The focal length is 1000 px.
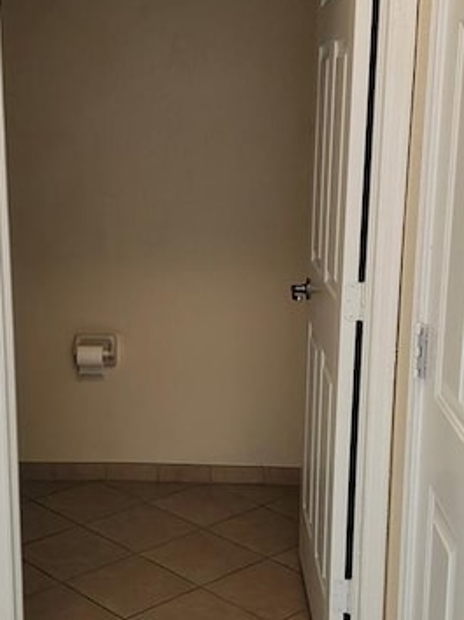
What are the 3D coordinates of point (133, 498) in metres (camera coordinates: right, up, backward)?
(-0.39, -0.74, -3.87)

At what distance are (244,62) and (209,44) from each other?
5.6 inches

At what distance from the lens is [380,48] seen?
219 cm

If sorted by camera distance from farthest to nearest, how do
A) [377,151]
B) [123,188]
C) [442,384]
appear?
[123,188], [377,151], [442,384]

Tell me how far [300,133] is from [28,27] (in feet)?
3.52

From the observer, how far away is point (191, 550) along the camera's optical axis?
3.44 m

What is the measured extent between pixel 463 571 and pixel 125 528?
6.94 ft

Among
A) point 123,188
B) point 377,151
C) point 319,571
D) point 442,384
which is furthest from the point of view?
point 123,188

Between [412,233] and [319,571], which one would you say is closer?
[412,233]

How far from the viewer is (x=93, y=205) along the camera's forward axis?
380cm

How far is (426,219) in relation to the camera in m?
1.98

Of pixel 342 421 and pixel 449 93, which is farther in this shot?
pixel 342 421

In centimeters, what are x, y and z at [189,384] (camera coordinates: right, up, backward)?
(-17, -30, -396)

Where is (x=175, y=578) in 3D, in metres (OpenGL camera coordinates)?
(-0.19, -0.89, -3.24)

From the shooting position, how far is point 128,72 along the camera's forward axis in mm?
3712

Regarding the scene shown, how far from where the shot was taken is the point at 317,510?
284 cm

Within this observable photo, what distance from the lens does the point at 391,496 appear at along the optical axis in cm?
230

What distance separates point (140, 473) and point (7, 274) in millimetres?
1903

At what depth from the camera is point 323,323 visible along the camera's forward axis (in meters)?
2.75

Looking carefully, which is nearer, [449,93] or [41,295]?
[449,93]

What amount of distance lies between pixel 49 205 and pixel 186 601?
1597mm

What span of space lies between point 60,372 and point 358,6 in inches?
84.6

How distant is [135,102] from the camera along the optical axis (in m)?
3.73
